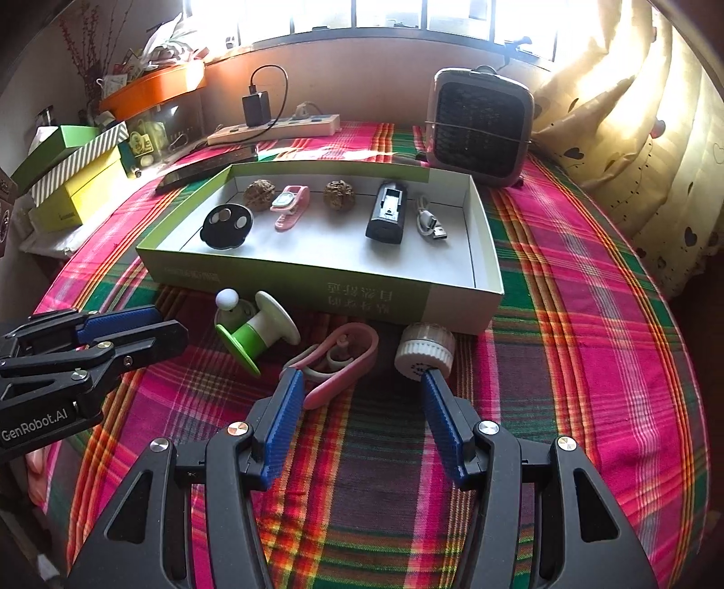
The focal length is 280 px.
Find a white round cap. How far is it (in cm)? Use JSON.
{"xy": [423, 349], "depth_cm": 11.6}
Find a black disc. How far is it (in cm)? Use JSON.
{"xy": [226, 224], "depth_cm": 19.5}
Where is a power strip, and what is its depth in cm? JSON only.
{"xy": [276, 127], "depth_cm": 39.6}
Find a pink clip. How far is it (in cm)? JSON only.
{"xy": [348, 362], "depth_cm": 12.9}
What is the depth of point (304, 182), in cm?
24.8
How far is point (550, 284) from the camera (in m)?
0.176
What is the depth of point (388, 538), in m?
0.084
